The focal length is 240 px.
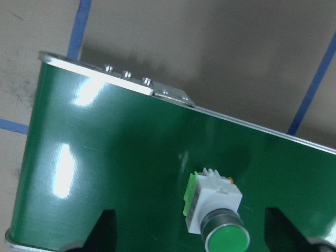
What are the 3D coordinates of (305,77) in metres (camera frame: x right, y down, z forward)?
(0.142, -0.049, 0.256)

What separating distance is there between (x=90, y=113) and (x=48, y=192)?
7.2 cm

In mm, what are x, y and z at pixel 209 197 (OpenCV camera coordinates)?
(28, 53, 176)

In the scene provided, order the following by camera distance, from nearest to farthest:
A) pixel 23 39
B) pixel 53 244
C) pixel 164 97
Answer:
pixel 164 97 → pixel 53 244 → pixel 23 39

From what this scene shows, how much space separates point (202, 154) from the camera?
0.193m

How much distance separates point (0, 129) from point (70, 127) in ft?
0.388

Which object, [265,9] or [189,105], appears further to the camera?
[265,9]

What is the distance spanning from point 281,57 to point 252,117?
2.67 inches

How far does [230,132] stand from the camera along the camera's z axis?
0.622ft

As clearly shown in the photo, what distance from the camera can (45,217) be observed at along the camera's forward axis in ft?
0.637

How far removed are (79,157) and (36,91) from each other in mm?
56

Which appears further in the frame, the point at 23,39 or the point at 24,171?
the point at 23,39

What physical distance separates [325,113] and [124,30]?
0.763 feet

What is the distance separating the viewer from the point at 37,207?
0.627ft

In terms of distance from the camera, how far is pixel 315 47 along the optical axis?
0.248 metres

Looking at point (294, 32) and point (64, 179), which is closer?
point (64, 179)

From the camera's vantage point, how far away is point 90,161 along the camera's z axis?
18.5cm

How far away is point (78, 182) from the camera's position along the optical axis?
0.189 meters

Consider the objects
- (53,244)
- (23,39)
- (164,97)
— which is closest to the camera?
(164,97)

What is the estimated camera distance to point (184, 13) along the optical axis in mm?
228

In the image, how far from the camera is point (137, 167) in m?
0.190

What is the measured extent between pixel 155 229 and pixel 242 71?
17.3 cm

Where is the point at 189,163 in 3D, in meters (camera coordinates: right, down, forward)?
(0.015, 0.031, 0.193)
